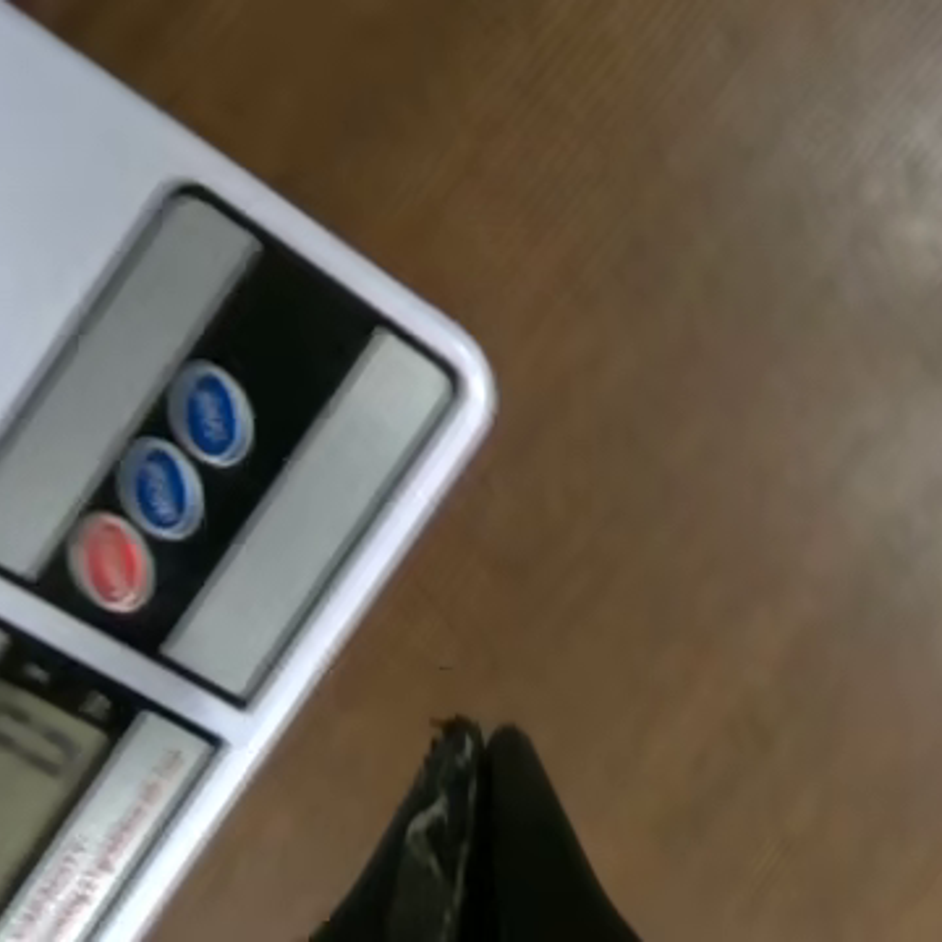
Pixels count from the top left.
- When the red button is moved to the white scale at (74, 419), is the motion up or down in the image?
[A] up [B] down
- [A] up
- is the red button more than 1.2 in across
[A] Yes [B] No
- [B] No
